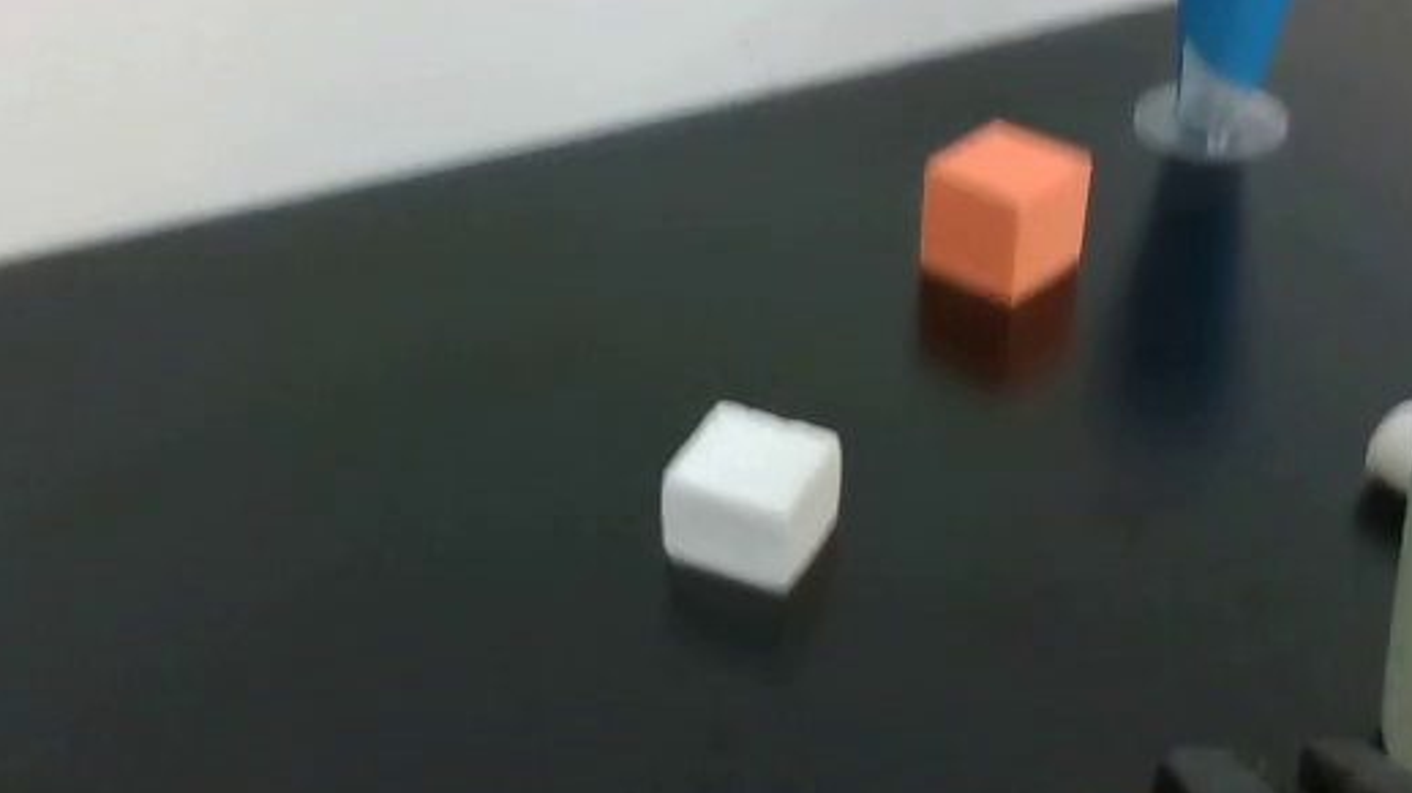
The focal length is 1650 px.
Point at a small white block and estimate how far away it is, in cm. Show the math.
Pixel: (753, 483)
Endpoints: (666, 470), (833, 520)
Size in the image = sqrt((833 - 666)^2 + (520 - 470)^2) = 174 px
Physical size: about 4.5 cm
Distance from the camera = focal length * physical size / size in the image = 1650 * 4.5 / 174 = 42.7 cm
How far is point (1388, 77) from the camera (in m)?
0.632
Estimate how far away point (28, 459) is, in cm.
46.8
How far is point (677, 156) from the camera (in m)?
0.604
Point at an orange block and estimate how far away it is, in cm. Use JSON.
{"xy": [1007, 194], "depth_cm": 50.0}
